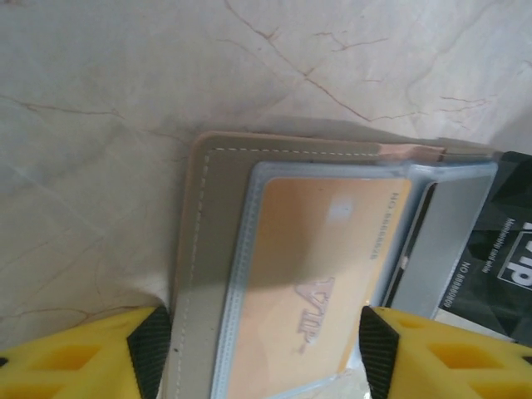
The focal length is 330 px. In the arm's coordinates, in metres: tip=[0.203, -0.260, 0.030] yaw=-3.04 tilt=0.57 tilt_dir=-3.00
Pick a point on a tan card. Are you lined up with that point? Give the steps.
Tan card: pixel (316, 274)
Where the gripper would land: (252, 310)
Offset right in the image: about 0.023 m
Offset up in the image: about 0.005 m
Image right, in the arm's axes = (cos(yaw), sin(yaw)) = (cos(-3.04), sin(-3.04)) = (-0.995, -0.101)
Image up, in the arm's axes = (-sin(yaw), cos(yaw)) = (0.101, -0.995)
Move = offset right * image right + offset up * image up = 0.023 * (-0.995, -0.101) + 0.005 * (0.101, -0.995) = (-0.022, -0.007) m
Target = tip + move = (0.203, -0.260) + (-0.022, -0.007) = (0.181, -0.267) m
Length of the move = sqrt((-0.022)^2 + (-0.007)^2) = 0.023 m
Lined up (within 0.02 m)? 0.023 >= 0.02, so no
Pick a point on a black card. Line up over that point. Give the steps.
Black card: pixel (499, 274)
Where the gripper would land: (252, 310)
Offset right in the image: about 0.126 m
Offset up in the image: about -0.028 m, ignoring height (the point only appears above the landing spot because of the viewpoint)
Image right, in the arm's axes = (cos(yaw), sin(yaw)) = (cos(-3.04), sin(-3.04)) = (-0.995, -0.101)
Image up, in the arm's axes = (-sin(yaw), cos(yaw)) = (0.101, -0.995)
Move = offset right * image right + offset up * image up = 0.126 * (-0.995, -0.101) + (-0.028) * (0.101, -0.995) = (-0.128, 0.015) m
Target = tip + move = (0.203, -0.260) + (-0.128, 0.015) = (0.075, -0.245) m
Length of the move = sqrt((-0.128)^2 + 0.015^2) = 0.129 m
Already lined up (within 0.02 m)? 0.129 >= 0.02, so no
